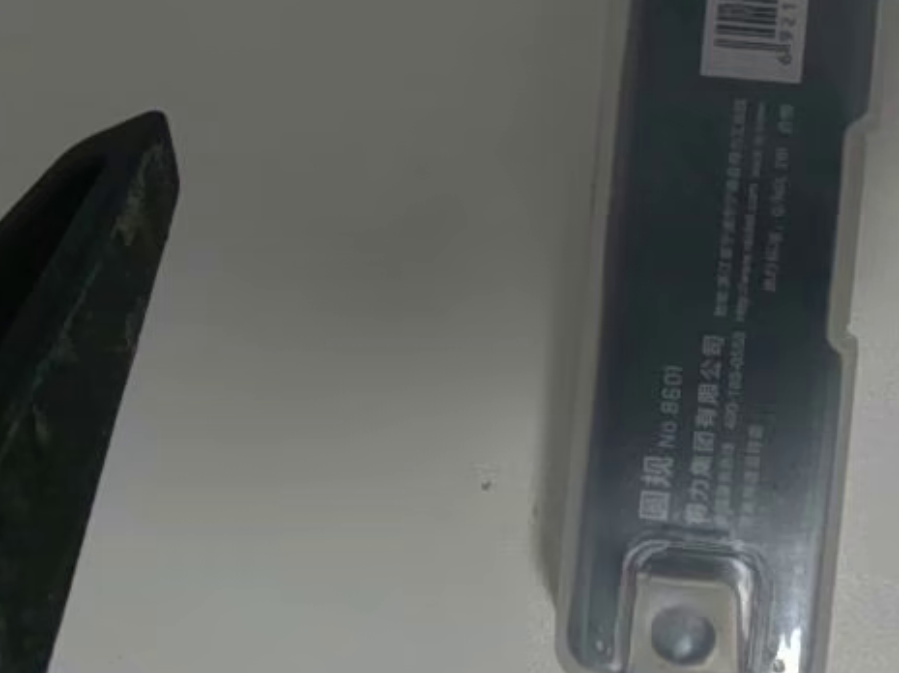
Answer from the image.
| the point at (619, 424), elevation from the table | 1.7 centimetres |
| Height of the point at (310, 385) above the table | 0.0 centimetres |
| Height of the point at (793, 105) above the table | 1.7 centimetres |
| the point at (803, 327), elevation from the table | 1.7 centimetres |
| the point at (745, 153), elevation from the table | 1.7 centimetres |
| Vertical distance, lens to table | 18.5 centimetres |
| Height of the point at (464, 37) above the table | 0.0 centimetres |
